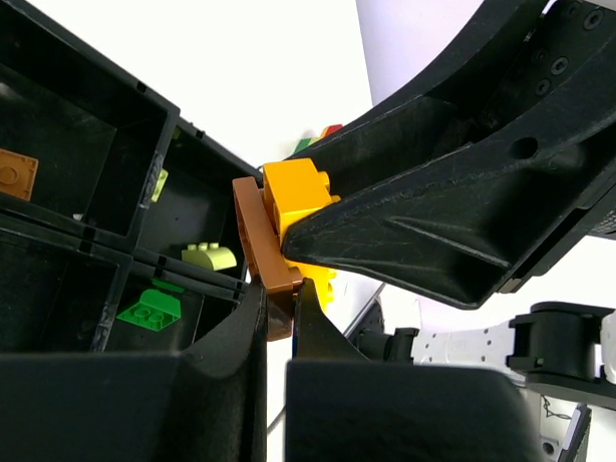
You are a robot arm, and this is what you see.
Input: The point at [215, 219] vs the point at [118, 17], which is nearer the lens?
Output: The point at [118, 17], it seems.
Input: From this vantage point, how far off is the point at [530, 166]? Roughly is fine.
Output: Estimated at 12 centimetres.
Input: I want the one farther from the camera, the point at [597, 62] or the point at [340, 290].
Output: The point at [340, 290] lies farther out.
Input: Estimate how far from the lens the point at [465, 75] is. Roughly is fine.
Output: Estimated at 14 centimetres.
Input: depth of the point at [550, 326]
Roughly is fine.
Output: I'd estimate 41 centimetres.
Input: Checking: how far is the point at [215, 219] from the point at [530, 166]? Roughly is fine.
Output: It comes to 37 centimetres.
